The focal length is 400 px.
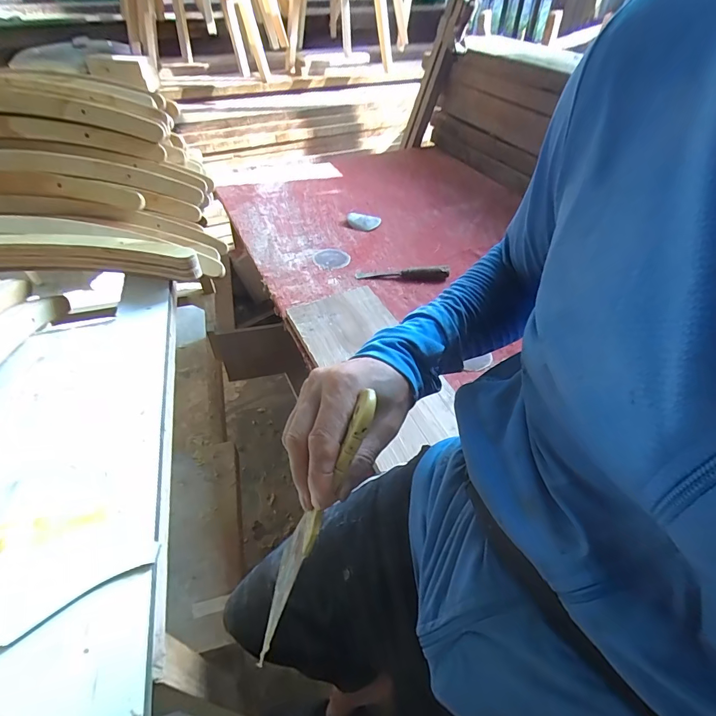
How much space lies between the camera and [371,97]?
2500 mm

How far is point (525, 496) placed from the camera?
264mm

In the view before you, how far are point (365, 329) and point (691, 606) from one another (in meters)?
0.657

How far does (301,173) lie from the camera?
6.831 feet

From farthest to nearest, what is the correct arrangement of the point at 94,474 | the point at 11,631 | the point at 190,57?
the point at 190,57 → the point at 94,474 → the point at 11,631

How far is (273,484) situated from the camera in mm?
1343

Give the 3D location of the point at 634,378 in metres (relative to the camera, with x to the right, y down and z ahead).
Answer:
(0.112, 0.008, 0.161)

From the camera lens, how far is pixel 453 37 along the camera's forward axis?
60.90 inches

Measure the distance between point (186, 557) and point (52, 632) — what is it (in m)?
0.509

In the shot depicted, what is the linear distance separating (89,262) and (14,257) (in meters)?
0.140

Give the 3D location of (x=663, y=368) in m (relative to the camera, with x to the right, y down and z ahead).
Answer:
(0.115, 0.004, 0.150)

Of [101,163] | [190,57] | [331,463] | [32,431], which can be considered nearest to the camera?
[331,463]

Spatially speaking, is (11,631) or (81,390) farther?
(81,390)

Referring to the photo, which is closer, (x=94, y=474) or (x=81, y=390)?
(x=94, y=474)

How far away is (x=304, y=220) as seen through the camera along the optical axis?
3.862 feet

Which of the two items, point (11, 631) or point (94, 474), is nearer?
point (11, 631)

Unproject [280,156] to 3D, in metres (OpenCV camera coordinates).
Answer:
(-0.392, -1.027, 2.022)

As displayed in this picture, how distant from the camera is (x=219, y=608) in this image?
800mm

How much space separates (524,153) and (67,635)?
1729mm

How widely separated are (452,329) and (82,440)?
1.697ft

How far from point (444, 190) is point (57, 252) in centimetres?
118.0

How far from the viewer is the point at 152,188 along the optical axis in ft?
2.904

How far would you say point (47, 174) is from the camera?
81.0cm
